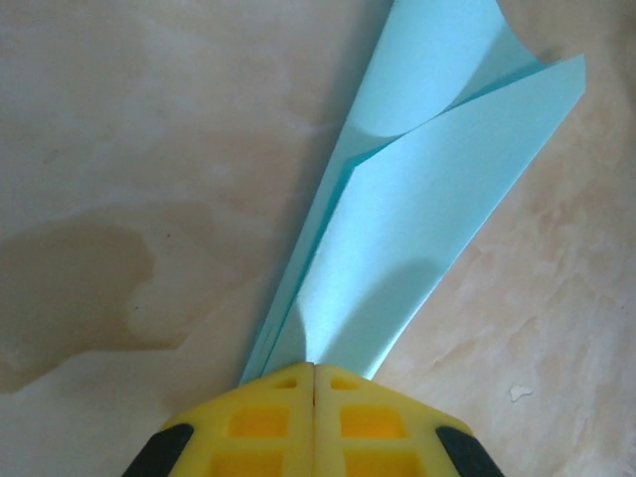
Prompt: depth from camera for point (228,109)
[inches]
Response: The depth is 3.0 in.

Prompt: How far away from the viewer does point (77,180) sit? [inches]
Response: 2.5 in or so.

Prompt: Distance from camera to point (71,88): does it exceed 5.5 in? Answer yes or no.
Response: No.

